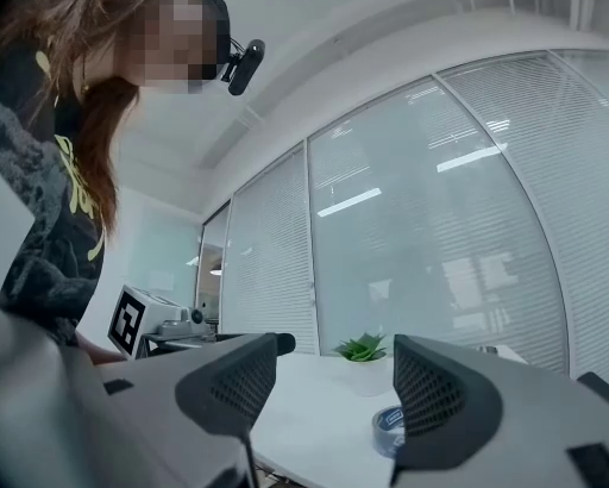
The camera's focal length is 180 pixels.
<question>So how far away from us is the spot at (188, 213) in this picture, in meters? Use a full sentence.</question>
<answer>From the lens, the spot at (188, 213) is about 2.524 metres away.</answer>
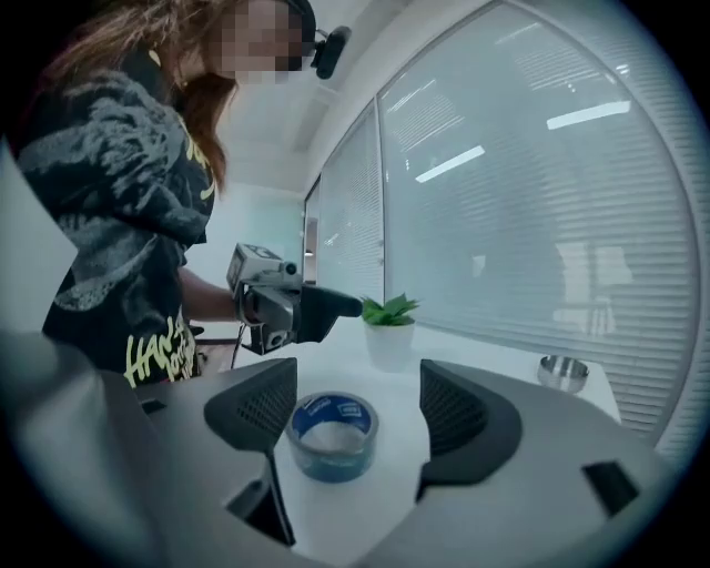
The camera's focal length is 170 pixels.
<question>So how far away from us is the spot at (419, 287) in this picture, in meters? Use a full sentence.</question>
<answer>From the lens, the spot at (419, 287) is about 0.650 metres away.</answer>
